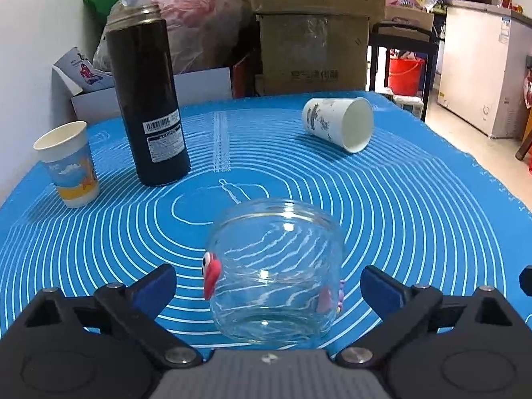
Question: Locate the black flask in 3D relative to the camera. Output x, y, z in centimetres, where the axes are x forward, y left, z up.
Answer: (27.9, 12.7, 10.0)

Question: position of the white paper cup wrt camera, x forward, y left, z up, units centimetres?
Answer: (34.3, -8.2, 8.7)

